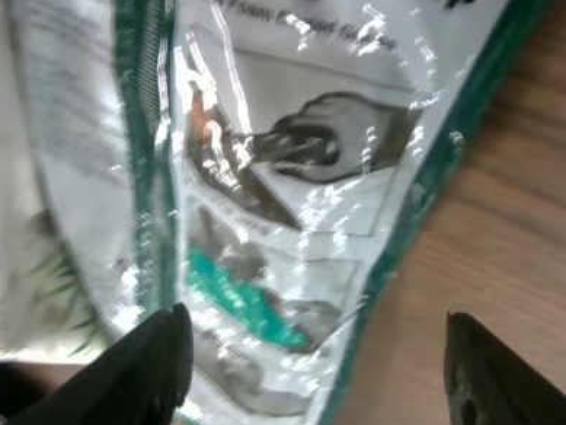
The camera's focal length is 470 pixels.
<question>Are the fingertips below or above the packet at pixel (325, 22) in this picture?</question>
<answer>below</answer>
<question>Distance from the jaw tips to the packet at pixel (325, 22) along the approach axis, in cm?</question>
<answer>about 1.5 centimetres</answer>
